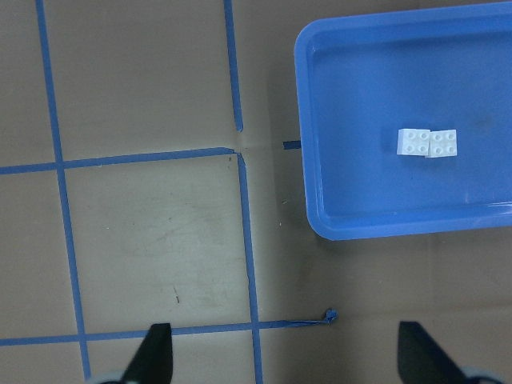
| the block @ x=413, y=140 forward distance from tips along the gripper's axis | 12.2 in |
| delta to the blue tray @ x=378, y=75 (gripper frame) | 5.4 in to the right, 6.7 in up, 13.1 in forward |
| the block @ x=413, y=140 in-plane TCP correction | 6.9 in to the right, 3.5 in up |
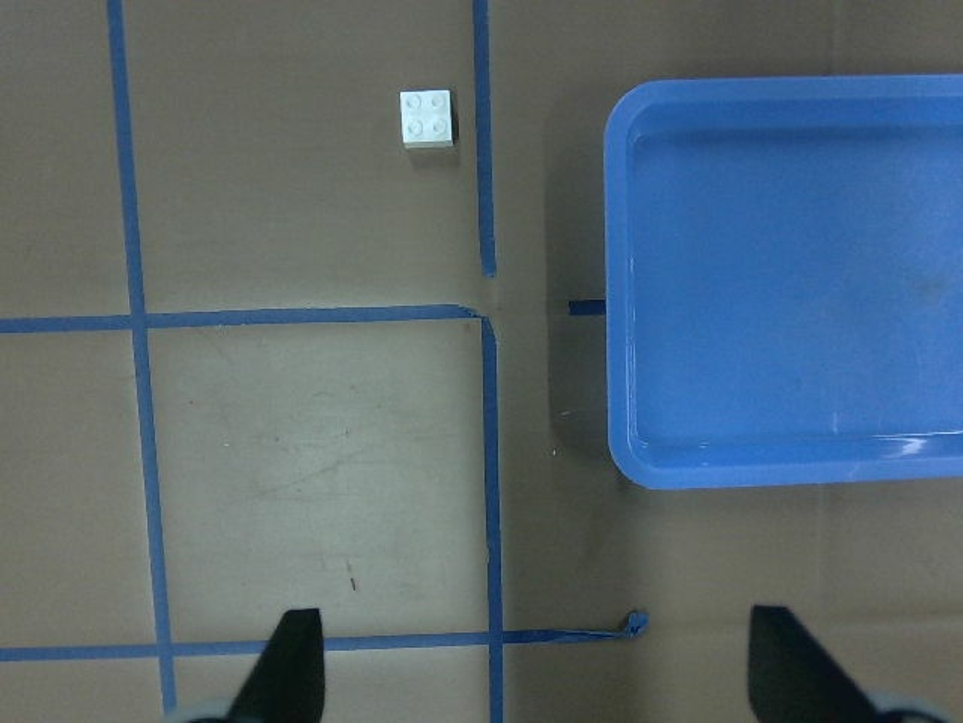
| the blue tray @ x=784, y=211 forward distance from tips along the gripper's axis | 13.4 in |
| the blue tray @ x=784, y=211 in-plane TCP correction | 7.5 in to the right, 4.9 in up |
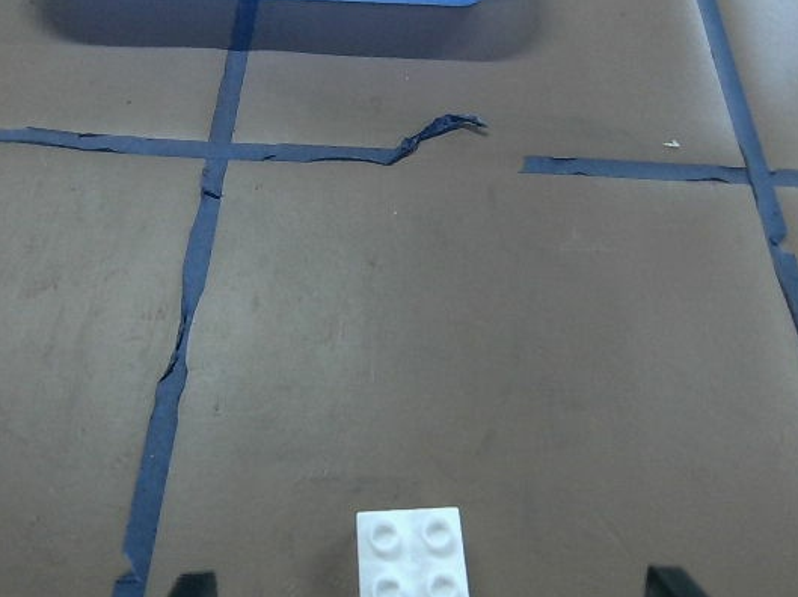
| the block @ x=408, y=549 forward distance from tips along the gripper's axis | 1.9 in |
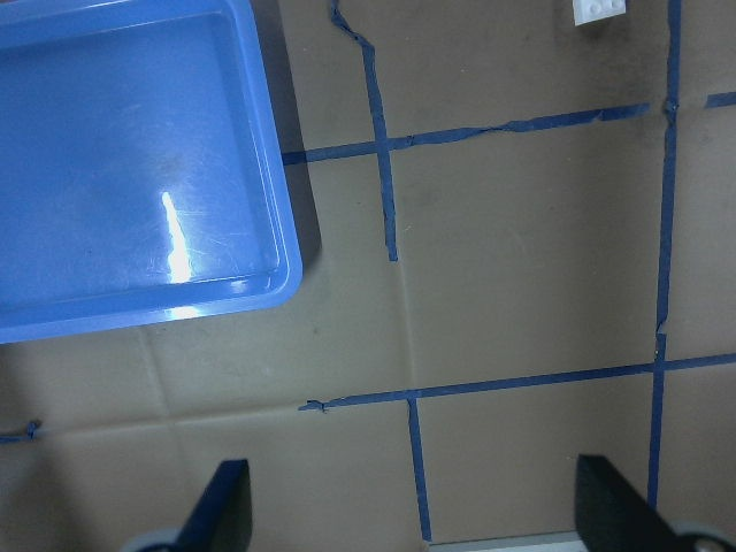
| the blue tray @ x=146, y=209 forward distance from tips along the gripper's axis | 12.6 in |
